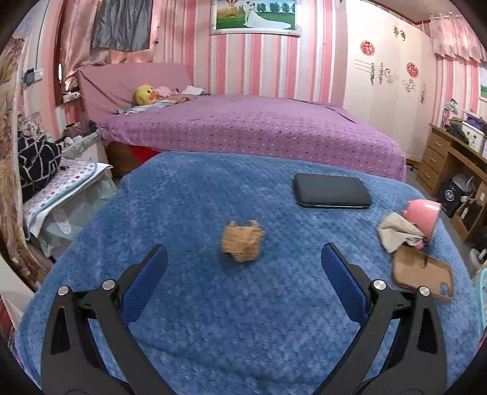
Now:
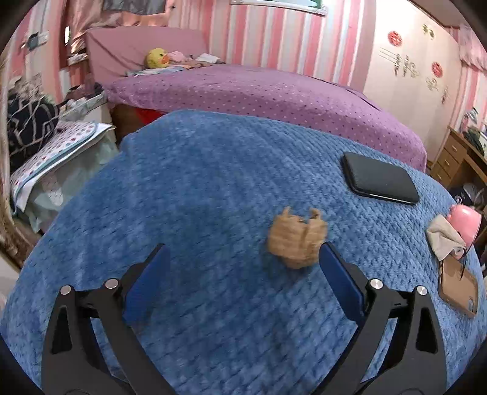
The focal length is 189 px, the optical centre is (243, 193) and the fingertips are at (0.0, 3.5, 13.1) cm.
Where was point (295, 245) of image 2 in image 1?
[235, 244]
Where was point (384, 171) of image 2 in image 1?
[334, 184]
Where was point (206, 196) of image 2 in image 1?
[182, 218]
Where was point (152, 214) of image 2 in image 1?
[147, 232]
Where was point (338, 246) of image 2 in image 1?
[279, 247]
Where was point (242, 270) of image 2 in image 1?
[204, 265]
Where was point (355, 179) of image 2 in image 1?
[301, 195]
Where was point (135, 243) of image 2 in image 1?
[136, 250]
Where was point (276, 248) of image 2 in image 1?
[225, 247]
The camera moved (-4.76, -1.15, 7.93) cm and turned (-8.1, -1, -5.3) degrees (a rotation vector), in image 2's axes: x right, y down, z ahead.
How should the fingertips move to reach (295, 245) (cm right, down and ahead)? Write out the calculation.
Same point in image 1: (235, 244)
Lens distortion: small
With the camera's turn undone = (235, 244) rotated by (8.1, 1, 5.3) degrees = (235, 215)
Disparity in x = 235 - 295 = -60 px
Pixels from centre = 235 - 243 = -8 px
Depth = (focal length * move right - pixels from centre * move ahead) / disparity = (189 * (-4.76) - (-8) * 7.93) / (-60) = (-899.64 - (-63.44)) / (-60) = -836.2 / (-60) = 13.9 cm
Right of the camera: about 4.1 cm
Down from the camera: about 4.0 cm
Offset = (right, down, depth) - fingertips = (4.1, 4.0, 13.9) - (0.0, 3.5, 13.1) = (4.1, 0.5, 0.8) cm
Between the fingers? maybe
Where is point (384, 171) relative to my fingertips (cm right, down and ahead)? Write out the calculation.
Same point in image 1: (334, 184)
Lens distortion: too large to triangulate
Estimated depth: about 23.8 cm
Right of the camera: about 22.7 cm
Down from the camera: about -3.5 cm
Offset = (right, down, depth) - fingertips = (22.7, -3.5, 23.8) - (0.0, 3.5, 13.1) = (22.7, -7.0, 10.7) cm
Between the fingers? no
